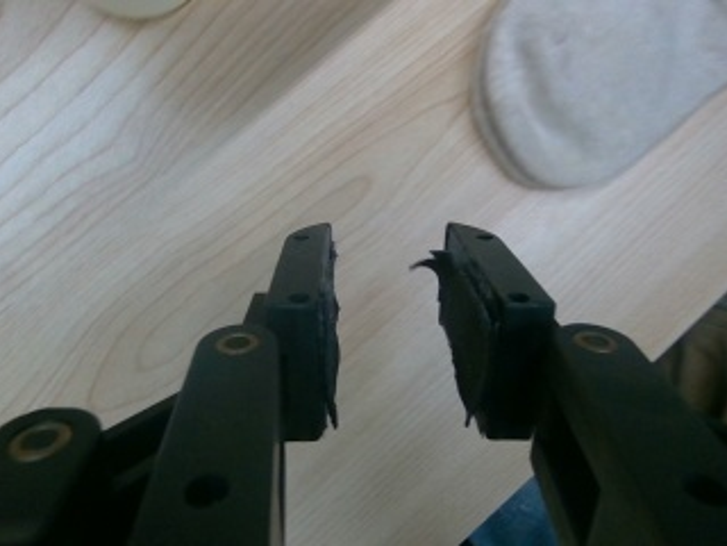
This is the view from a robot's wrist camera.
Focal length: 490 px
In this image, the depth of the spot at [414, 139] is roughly 0.179 m.
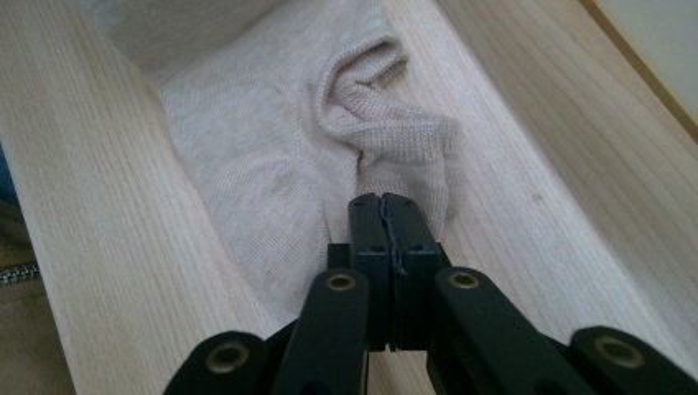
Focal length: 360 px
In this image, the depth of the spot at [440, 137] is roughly 0.100 m.
